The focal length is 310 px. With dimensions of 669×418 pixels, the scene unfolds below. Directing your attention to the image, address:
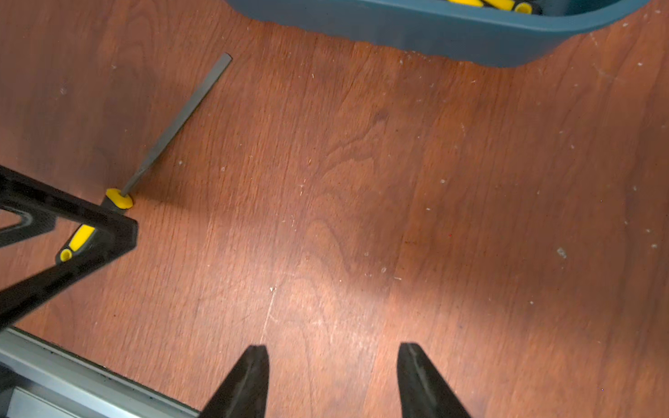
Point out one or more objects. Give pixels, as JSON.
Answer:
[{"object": "box", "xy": [386, 17]}]

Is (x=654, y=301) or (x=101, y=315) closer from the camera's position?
(x=654, y=301)

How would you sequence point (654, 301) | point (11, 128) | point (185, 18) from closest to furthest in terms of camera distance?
point (654, 301) → point (185, 18) → point (11, 128)

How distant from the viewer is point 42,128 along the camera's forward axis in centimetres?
22.8

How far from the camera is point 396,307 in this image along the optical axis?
0.619ft

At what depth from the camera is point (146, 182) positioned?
0.706 feet

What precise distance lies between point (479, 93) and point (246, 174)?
0.155m

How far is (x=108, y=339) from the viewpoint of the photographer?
0.219 meters

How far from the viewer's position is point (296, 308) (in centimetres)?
19.8

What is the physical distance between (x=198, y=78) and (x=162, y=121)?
0.125 feet

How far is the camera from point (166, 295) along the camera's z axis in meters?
0.212

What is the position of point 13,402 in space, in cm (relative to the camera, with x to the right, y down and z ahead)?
(-23.2, 13.0, 23.0)

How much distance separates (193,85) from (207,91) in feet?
0.038

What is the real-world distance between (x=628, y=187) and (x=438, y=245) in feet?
0.360

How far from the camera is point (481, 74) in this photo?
0.182 metres

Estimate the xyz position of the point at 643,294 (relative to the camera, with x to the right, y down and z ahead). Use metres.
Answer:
(0.172, 0.044, 0.170)

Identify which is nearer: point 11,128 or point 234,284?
point 234,284

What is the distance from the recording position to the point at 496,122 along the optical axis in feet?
0.592
